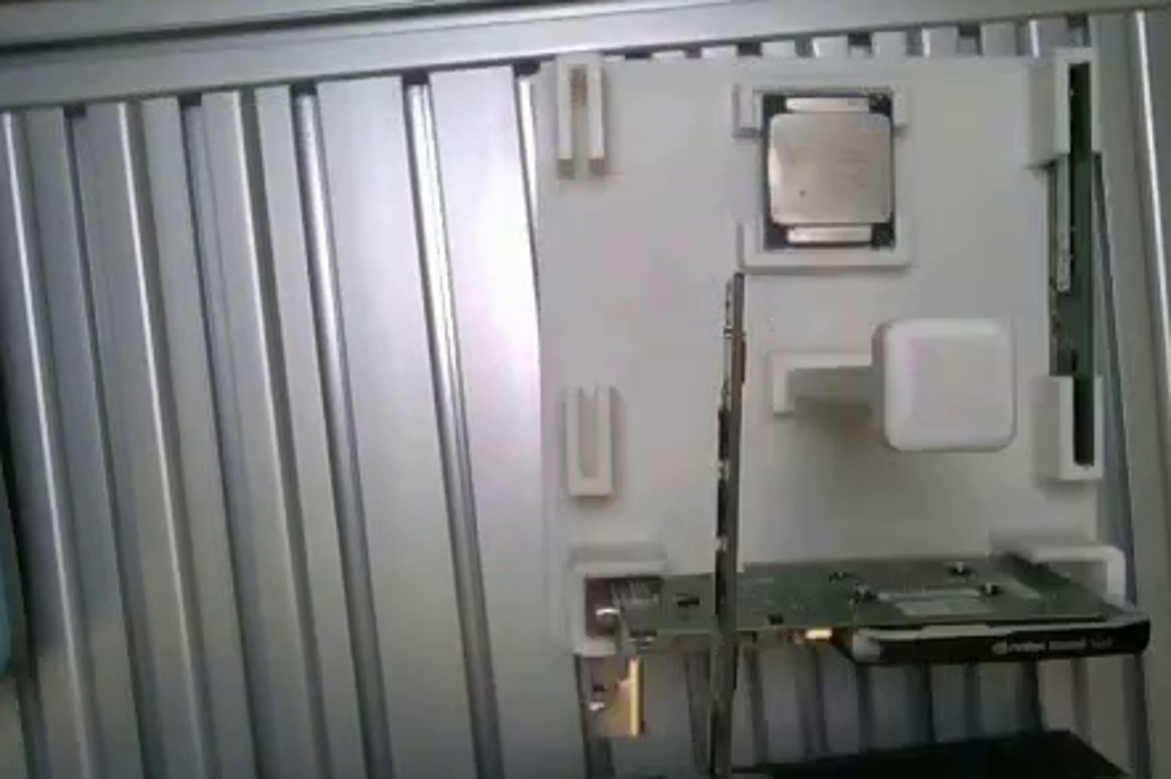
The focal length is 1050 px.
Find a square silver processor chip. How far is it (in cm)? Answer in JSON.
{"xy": [825, 144], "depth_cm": 35.1}
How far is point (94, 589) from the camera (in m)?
0.366
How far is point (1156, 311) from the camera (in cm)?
37.9
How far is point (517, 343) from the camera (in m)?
0.370
